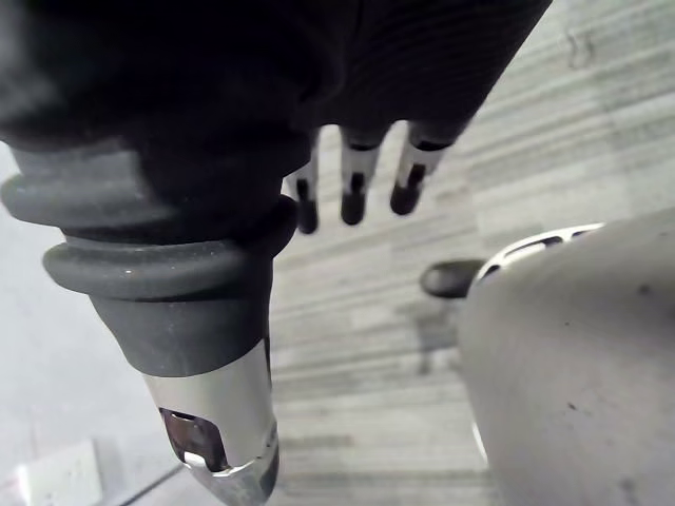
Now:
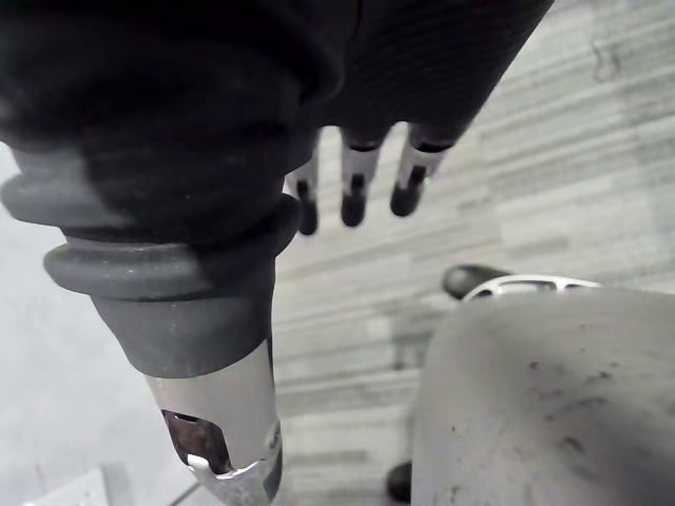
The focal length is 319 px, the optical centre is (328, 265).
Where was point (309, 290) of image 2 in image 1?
[296, 281]
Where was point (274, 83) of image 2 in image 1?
on the gripper
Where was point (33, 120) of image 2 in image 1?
on the gripper
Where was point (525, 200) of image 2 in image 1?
[501, 189]
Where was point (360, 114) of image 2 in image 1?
on the gripper
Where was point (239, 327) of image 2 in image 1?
on the gripper
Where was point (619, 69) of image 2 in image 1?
[594, 55]
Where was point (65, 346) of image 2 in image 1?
[60, 327]
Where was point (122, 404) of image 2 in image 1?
[114, 383]
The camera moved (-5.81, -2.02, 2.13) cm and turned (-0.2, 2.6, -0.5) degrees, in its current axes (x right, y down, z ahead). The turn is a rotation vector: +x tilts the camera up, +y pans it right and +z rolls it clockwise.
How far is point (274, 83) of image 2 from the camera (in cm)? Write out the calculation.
Same point in image 1: it moves with the camera, so can't triangulate
Depth by eye ≈ 5.5 cm
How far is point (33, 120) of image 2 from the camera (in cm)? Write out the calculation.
Same point in image 1: it moves with the camera, so can't triangulate
Depth by eye ≈ 4.3 cm
